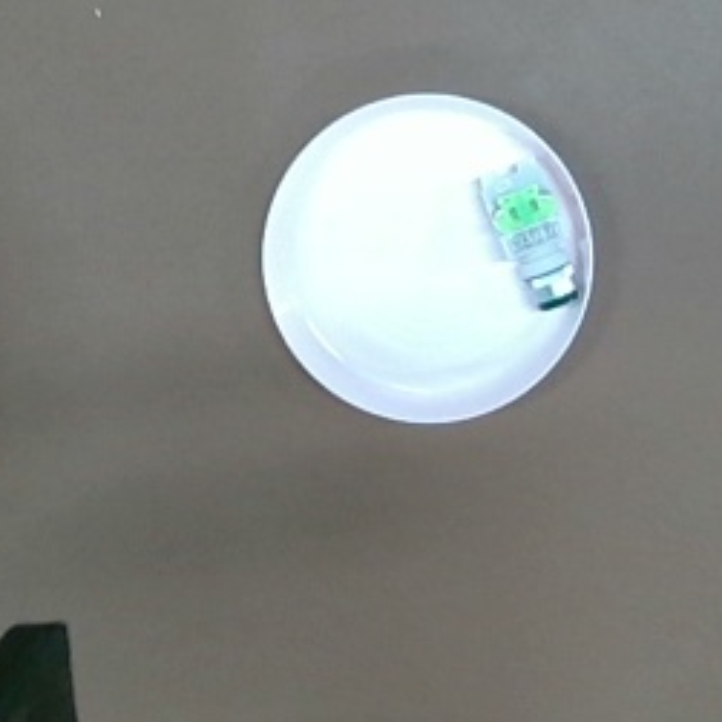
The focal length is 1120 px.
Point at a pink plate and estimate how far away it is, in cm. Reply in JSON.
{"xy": [430, 260], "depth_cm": 63.4}
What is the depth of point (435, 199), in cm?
63.2
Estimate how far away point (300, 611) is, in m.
0.655
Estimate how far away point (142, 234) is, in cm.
64.1
